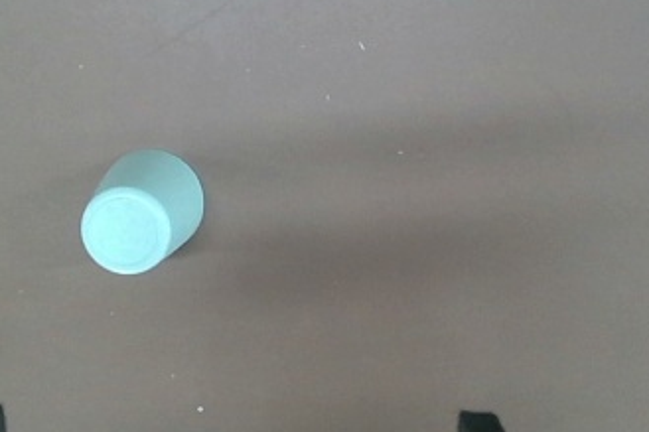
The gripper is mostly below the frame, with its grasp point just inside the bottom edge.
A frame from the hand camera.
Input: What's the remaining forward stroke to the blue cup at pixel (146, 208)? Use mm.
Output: approximately 303mm
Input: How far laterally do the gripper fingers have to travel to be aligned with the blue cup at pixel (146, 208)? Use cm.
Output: left: 7.3cm
